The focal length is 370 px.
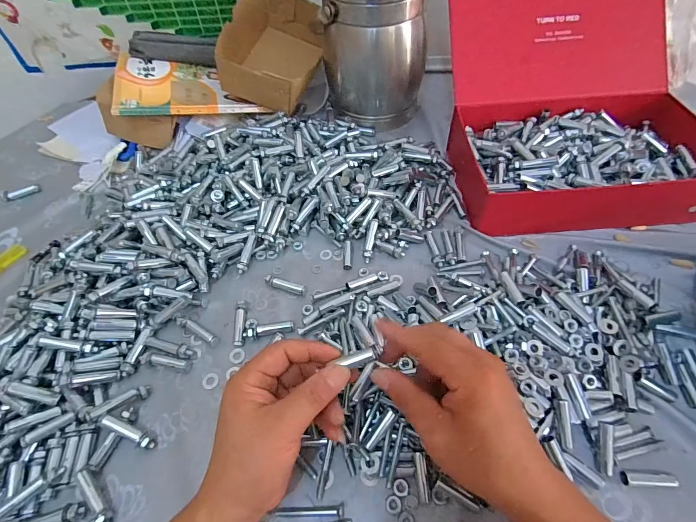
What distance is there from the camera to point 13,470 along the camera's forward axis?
32.6cm

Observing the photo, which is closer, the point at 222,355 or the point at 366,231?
the point at 222,355

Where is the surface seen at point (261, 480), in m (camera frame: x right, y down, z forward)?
(-0.059, 0.147, 0.250)

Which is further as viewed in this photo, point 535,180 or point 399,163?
point 399,163

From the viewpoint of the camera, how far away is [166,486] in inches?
13.02

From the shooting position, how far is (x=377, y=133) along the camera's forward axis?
625 mm

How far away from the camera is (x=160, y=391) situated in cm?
37.9

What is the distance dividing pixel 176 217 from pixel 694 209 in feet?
2.14

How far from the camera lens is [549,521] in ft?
0.73

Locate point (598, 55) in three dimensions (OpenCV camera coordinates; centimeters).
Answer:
(34.6, -28.5, 50.4)

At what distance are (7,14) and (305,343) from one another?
826mm

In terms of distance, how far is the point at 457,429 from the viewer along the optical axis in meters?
0.24

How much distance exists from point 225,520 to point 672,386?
40.7 centimetres

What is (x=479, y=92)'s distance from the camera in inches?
20.20

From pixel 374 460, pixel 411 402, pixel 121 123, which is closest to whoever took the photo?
pixel 411 402

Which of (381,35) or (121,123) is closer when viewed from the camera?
(381,35)

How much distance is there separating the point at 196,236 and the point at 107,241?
116 millimetres

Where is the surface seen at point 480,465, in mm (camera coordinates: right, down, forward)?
(84, 129, 235)

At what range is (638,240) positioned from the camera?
0.45m

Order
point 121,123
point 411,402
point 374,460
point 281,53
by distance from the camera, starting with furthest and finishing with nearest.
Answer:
point 281,53, point 121,123, point 374,460, point 411,402

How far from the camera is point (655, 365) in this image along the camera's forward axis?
1.178 ft

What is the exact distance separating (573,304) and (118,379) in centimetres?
47.5

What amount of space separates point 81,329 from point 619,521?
20.86 inches
